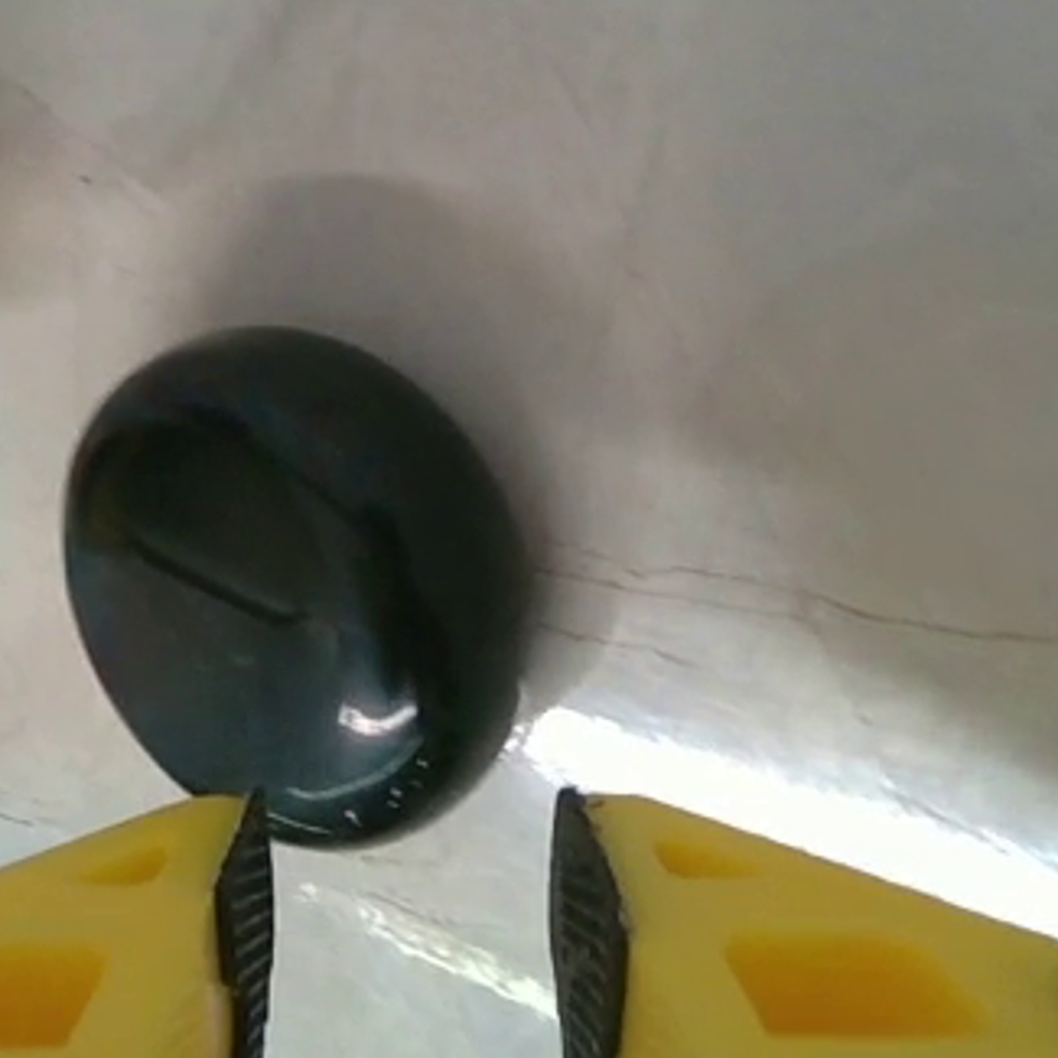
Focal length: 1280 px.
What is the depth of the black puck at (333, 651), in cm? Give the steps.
True size ≈ 4.6 cm
Endpoints: (182, 349), (421, 826)
Size in pixels = √((421 - 182)² + (826 - 349)²) = 534 px
Depth = focal length × true size / size in pixels = 1280 × 4.6 / 534 = 11.0 cm
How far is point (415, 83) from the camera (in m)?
0.109
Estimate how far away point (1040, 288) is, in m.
0.085
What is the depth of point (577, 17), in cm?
9.9
